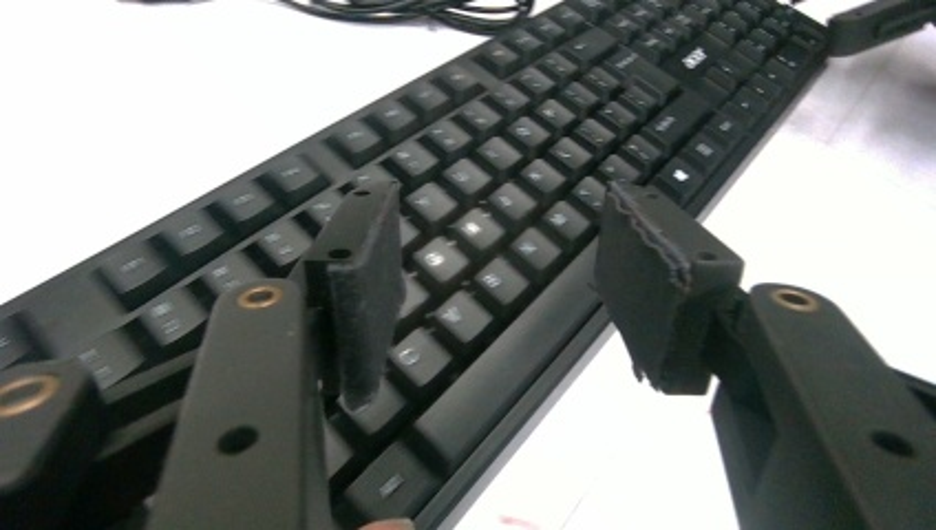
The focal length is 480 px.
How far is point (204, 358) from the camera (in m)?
0.065
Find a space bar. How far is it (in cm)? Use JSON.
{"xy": [460, 418], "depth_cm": 13.4}
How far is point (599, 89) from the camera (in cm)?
21.8
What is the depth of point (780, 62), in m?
0.263
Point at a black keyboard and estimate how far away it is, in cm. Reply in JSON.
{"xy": [632, 91], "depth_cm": 22.2}
